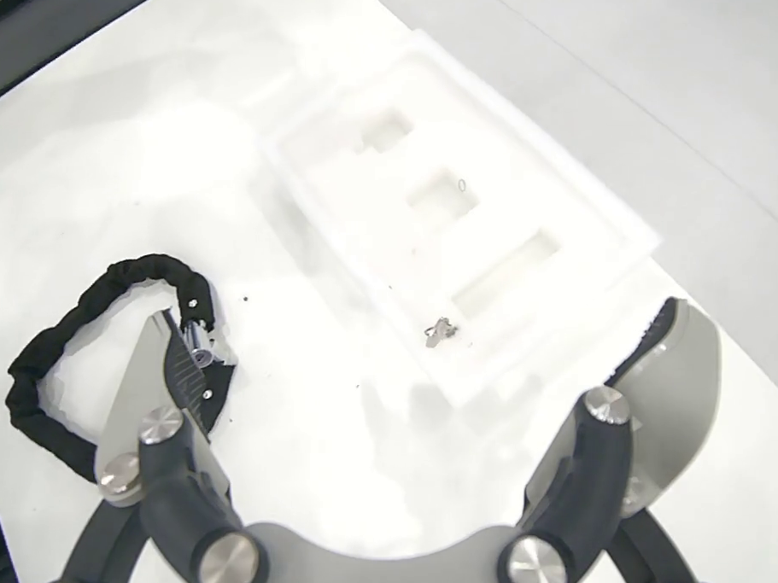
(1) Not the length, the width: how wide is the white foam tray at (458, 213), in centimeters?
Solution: 20.2 cm
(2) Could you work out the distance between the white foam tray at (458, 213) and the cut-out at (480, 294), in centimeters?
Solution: 7.4 cm
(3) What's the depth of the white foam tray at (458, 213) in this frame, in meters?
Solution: 0.347 m
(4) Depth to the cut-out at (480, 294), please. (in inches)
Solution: 12.7 in
